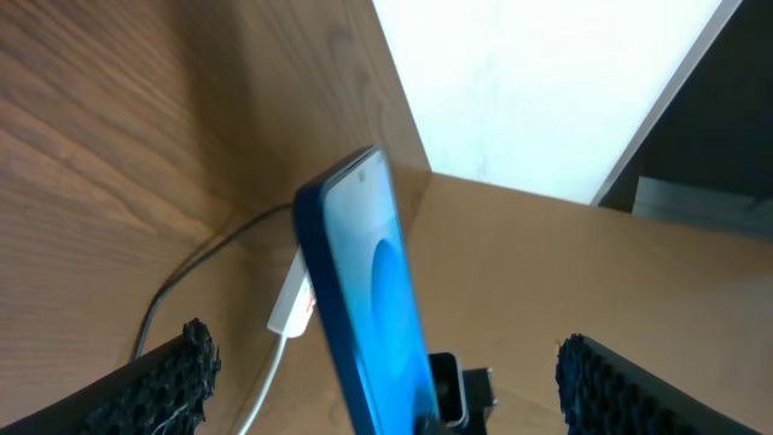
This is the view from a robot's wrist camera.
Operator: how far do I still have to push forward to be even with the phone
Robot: About 0.023 m
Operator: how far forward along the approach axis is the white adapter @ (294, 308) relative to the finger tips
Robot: About 0.297 m
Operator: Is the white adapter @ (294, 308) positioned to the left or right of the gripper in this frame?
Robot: Left
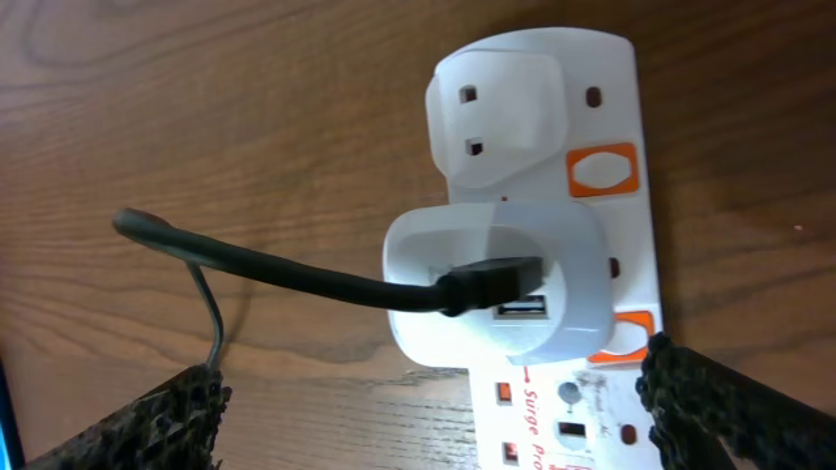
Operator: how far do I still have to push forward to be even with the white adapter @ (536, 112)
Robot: About 0.071 m
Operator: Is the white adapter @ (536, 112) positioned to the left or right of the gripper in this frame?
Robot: Right
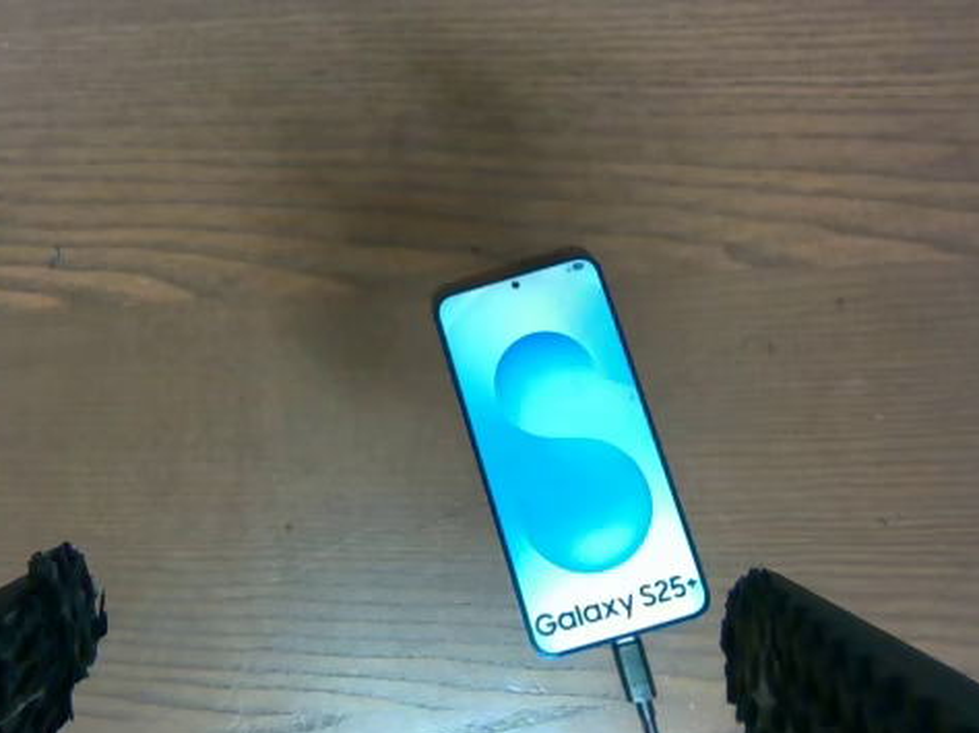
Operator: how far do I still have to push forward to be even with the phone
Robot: About 0.167 m
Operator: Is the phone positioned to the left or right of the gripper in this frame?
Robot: Right
